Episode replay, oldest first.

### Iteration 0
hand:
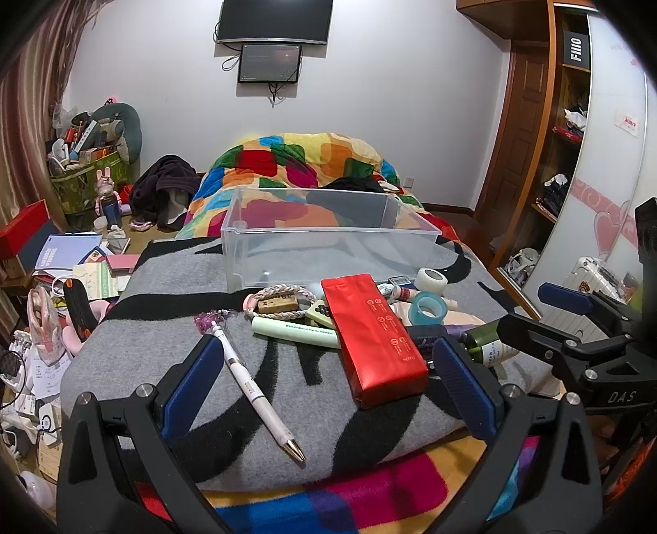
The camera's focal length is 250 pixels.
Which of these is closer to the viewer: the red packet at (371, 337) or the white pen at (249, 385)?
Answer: the white pen
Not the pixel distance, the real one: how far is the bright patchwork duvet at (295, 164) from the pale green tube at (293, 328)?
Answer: 0.826 m
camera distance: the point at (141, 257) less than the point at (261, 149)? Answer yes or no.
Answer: yes
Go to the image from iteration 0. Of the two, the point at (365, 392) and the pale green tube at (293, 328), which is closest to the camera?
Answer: the point at (365, 392)

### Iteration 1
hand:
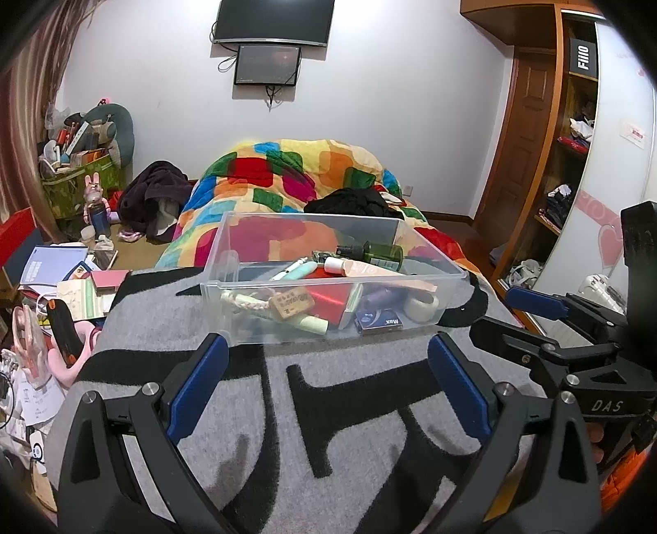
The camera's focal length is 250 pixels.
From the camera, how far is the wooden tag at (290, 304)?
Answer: 0.202 m
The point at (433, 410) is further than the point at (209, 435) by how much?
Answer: 0.040 m
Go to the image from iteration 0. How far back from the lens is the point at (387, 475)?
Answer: 0.138 m
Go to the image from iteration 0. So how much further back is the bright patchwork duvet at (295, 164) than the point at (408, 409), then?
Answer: 0.741 m
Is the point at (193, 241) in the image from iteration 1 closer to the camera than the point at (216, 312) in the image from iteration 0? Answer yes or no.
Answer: no
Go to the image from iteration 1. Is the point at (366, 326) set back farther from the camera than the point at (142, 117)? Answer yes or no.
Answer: no
